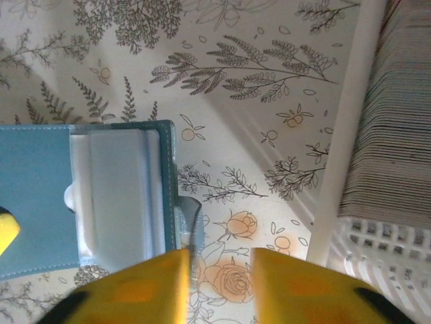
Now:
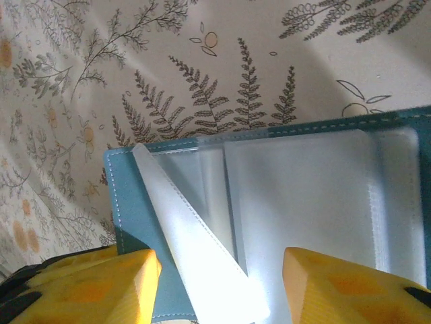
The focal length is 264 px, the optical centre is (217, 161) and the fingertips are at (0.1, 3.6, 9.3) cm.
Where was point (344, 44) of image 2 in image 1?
[183, 94]
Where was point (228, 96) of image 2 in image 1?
[115, 113]
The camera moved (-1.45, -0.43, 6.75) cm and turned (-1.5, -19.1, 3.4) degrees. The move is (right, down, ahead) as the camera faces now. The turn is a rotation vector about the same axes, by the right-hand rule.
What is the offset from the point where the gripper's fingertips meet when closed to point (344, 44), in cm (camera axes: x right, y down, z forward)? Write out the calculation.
Same point in image 1: (183, 94)
Lens distortion: small
With the camera's turn undone = (183, 94) rotated by (1.5, 19.1, -3.4) degrees = (268, 85)
Parallax in x = 268 - 344 = -76 px
Pixels from centre = 268 - 217 = 51 px
Depth = (focal length × move right - pixels from centre × move ahead) / parallax = (264 × (-1.45) - 51 × 6.75) / (-76) = (-382.8 - 344.25) / (-76) = -727.05 / (-76) = 9.6 cm
Right of the camera = (x - centre x) × depth / focal length = (344 - 217) × 9.6 / 264 = 4.6 cm
Down from the camera = (y - centre y) × depth / focal length = (44 - 161) × 9.6 / 264 = -4.3 cm
Offset = (right, down, depth) - fingertips = (4.6, -4.3, 9.6) - (0.1, 3.6, 9.3) = (4.5, -7.9, 0.3) cm
Between the fingers? no
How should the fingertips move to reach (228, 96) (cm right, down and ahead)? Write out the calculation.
Same point in image 1: (115, 113)
Lens distortion: small
With the camera's turn undone = (115, 113) rotated by (1.5, 19.1, -3.4) degrees = (205, 113)
Parallax in x = 205 - 228 = -23 px
Pixels from centre = 205 - 217 = -12 px
Depth = (focal length × move right - pixels from centre × move ahead) / parallax = (264 × (-1.45) - (-12) × 6.75) / (-23) = (-382.8 - (-81)) / (-23) = -301.8 / (-23) = 13.1 cm
Right of the camera = (x - centre x) × depth / focal length = (228 - 217) × 13.1 / 264 = 0.5 cm
Down from the camera = (y - centre y) × depth / focal length = (96 - 161) × 13.1 / 264 = -3.2 cm
Offset = (right, down, depth) - fingertips = (0.5, -3.2, 13.1) - (0.1, 3.6, 9.3) = (0.4, -6.8, 3.8) cm
Between the fingers? no
